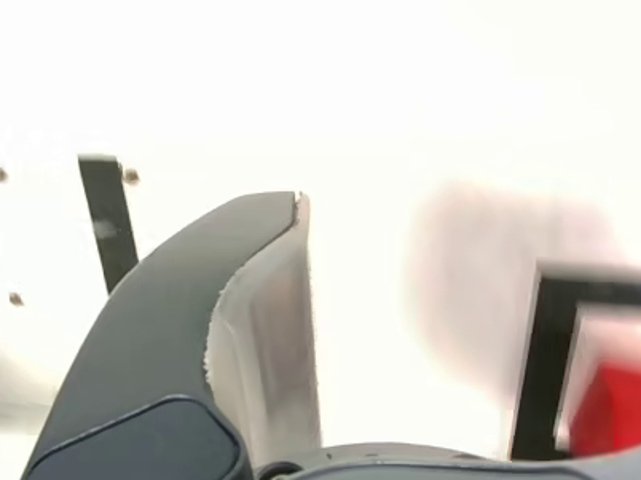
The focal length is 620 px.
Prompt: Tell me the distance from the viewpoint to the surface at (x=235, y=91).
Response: 23.7 cm

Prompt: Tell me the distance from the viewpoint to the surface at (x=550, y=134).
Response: 22.4 cm

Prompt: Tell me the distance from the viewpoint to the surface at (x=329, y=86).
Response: 23.0 cm

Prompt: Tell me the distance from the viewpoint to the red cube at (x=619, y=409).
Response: 24.2 cm

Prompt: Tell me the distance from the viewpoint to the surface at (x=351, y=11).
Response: 21.7 cm

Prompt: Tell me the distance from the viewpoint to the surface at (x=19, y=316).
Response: 30.9 cm

